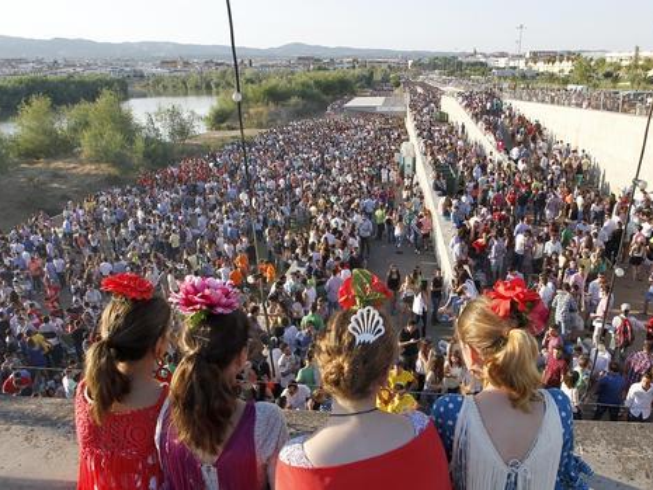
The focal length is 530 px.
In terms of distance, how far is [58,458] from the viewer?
2.72 m

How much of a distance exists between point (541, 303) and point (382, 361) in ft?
2.66

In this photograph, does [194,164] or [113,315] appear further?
[194,164]

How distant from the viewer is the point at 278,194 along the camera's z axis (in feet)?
65.3

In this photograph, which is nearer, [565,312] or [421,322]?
[565,312]

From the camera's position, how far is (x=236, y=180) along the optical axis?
24.6 metres

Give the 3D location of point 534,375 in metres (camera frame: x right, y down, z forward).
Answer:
(0.70, 0.44, 1.73)

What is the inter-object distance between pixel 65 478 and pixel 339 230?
407 inches

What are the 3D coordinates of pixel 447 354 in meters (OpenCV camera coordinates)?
(1.55, 1.40, 6.64)

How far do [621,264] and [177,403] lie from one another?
1099 cm

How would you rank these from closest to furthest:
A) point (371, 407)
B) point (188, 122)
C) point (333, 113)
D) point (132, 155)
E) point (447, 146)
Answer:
1. point (371, 407)
2. point (447, 146)
3. point (132, 155)
4. point (188, 122)
5. point (333, 113)

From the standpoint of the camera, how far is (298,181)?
2163 centimetres

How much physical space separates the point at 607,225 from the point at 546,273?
236cm

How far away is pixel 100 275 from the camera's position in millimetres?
12778

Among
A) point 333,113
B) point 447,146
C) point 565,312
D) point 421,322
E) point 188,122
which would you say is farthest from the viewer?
point 333,113

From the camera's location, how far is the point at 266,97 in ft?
231

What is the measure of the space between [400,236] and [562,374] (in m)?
9.03

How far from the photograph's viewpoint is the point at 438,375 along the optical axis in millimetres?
6104

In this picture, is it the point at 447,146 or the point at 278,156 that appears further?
the point at 278,156

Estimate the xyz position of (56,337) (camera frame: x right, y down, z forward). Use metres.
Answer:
(-4.55, 1.57, 9.31)

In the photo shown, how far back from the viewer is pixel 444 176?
1776cm

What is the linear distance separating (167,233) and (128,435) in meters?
13.9

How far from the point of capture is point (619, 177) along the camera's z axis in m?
17.2
